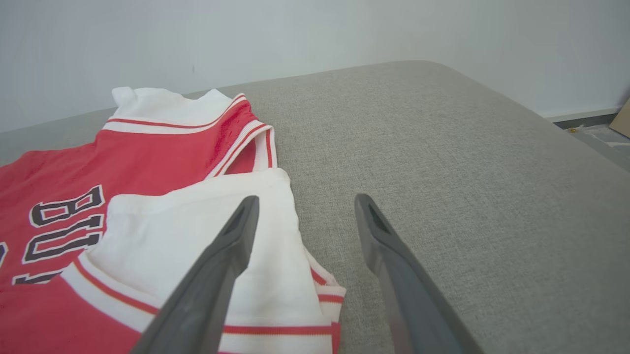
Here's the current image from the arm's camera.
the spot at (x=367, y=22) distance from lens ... 20in
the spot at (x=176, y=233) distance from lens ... 6in
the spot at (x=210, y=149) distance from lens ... 8in
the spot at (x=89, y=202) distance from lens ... 7in
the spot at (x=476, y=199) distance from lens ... 7in
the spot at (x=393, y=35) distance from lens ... 21in
